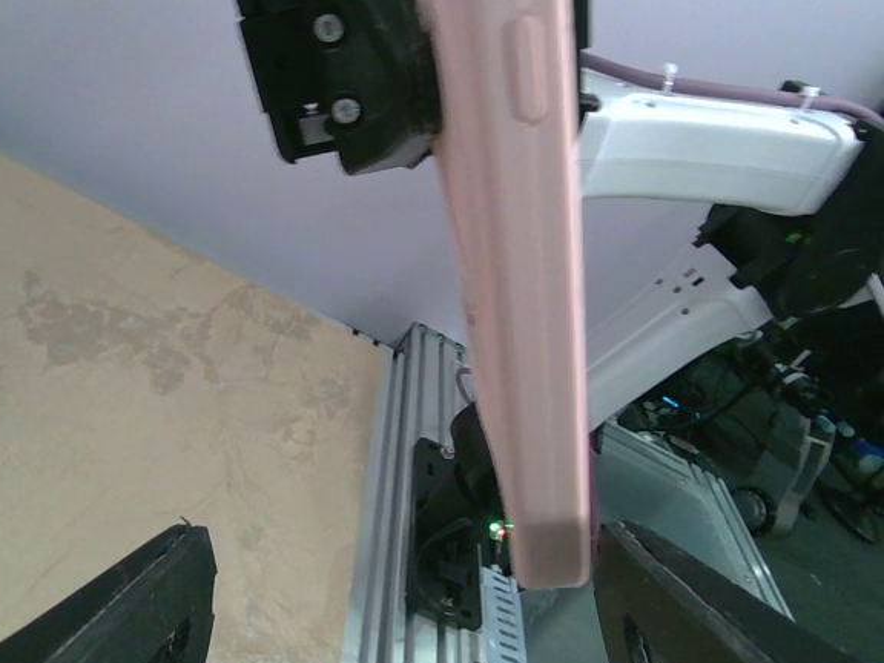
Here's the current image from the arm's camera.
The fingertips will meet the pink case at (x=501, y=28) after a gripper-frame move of 11 mm right, 75 mm up and 4 mm forward.
